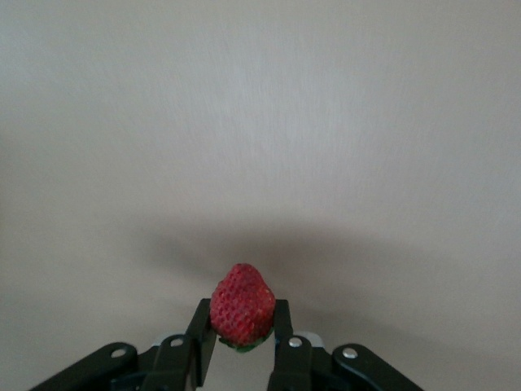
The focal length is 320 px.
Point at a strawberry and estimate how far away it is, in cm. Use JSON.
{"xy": [242, 300], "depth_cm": 13.9}
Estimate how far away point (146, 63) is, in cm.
19.0
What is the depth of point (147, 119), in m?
0.192
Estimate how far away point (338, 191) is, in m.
0.189
